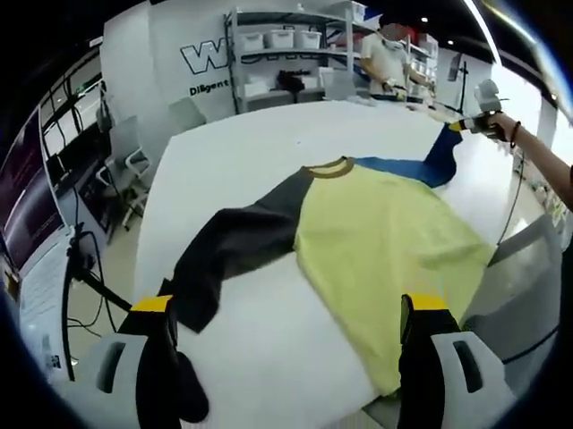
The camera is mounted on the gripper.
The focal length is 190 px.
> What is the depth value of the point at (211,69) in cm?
178
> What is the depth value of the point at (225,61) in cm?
179
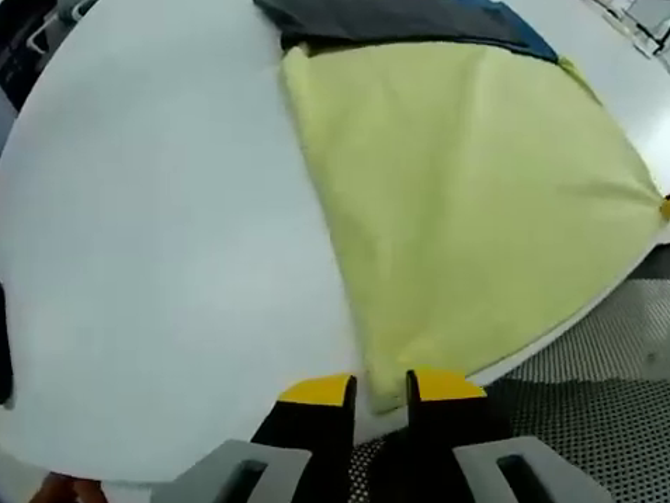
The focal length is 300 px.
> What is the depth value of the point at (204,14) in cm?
23
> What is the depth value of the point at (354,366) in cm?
13
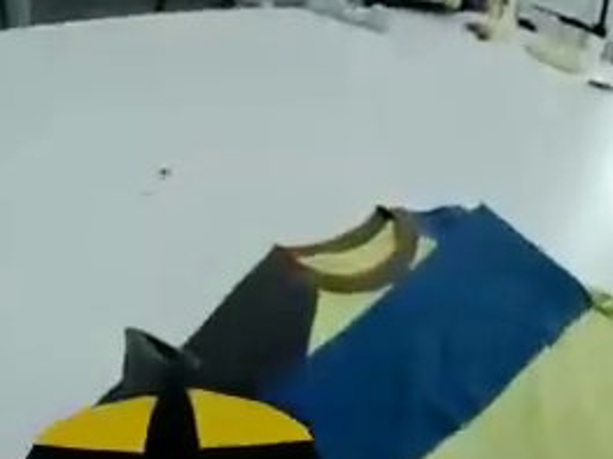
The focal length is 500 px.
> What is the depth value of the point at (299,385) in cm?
27
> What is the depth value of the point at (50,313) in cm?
28
